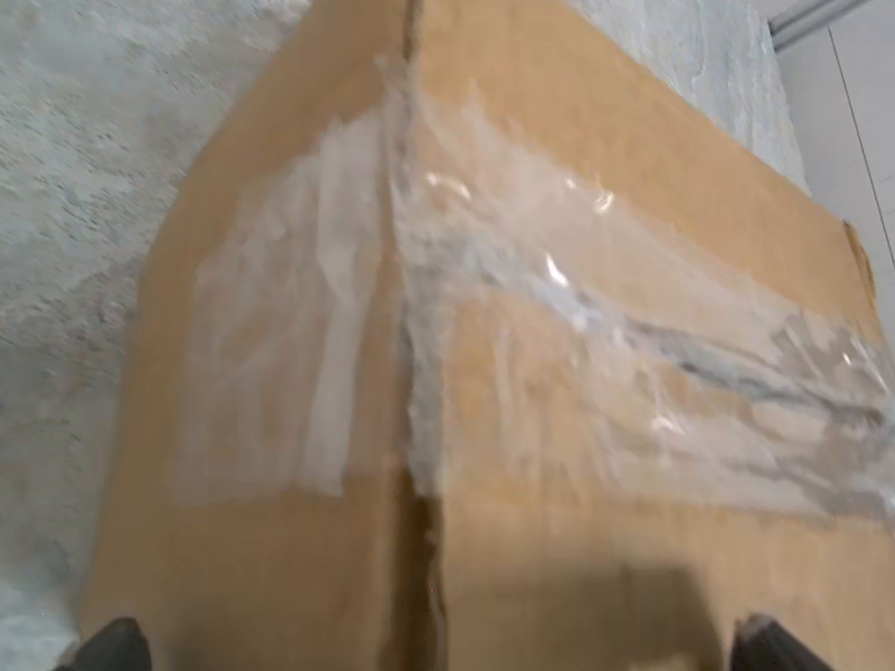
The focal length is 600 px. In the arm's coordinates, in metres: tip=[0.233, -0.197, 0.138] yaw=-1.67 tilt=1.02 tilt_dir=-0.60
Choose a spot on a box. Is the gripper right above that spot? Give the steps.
Box: pixel (511, 408)
Where the gripper would land: (433, 652)
Gap right in the image ≈ -0.009 m, ignoring height (the point only appears right of the landing spot because of the viewpoint)
Gap up in the image ≈ 0.029 m
Image right, in the arm's axes = (cos(yaw), sin(yaw)) = (cos(-1.67), sin(-1.67)) = (-0.099, -0.995)
Image up, in the arm's axes = (-sin(yaw), cos(yaw)) = (0.995, -0.099)
Move = gap right × image right + gap up × image up = -0.009 × (-0.099, -0.995) + 0.029 × (0.995, -0.099) = (0.030, 0.006) m
New position = tip + move = (0.233, -0.197) + (0.030, 0.006) = (0.263, -0.191) m
Length of the move = √(0.030² + 0.006²) = 0.031 m
Lined up (within 0.02 m)? 0.031 ≥ 0.02, so no
